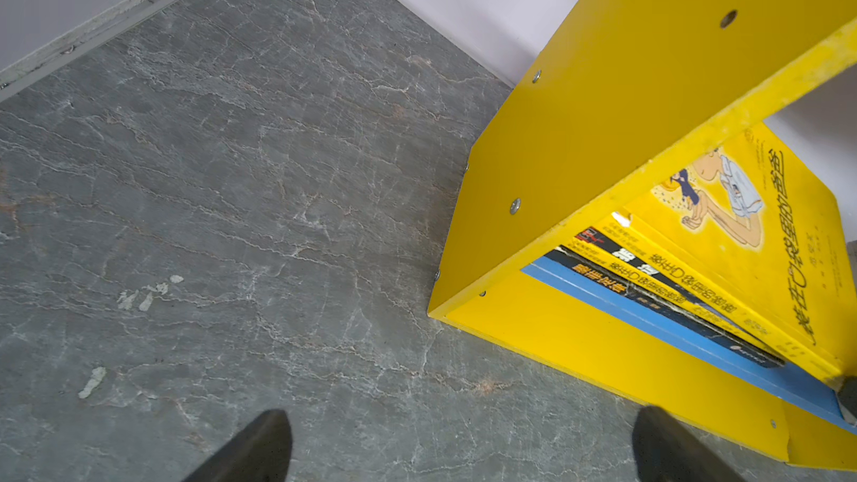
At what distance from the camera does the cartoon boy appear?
8.5 in
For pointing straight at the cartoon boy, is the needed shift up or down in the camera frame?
up
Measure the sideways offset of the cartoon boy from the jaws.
right: 6.2 in
